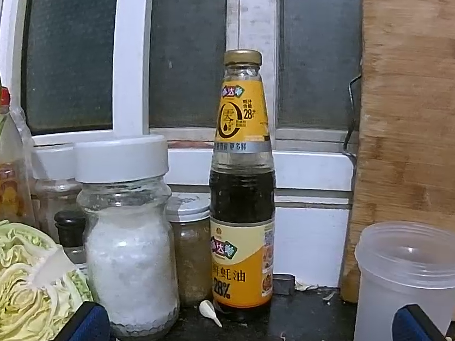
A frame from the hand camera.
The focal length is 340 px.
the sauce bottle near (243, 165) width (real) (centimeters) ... 5.4
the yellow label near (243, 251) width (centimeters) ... 5.4
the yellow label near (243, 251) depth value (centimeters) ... 28.4
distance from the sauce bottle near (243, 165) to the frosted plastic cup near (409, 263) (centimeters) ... 14.8
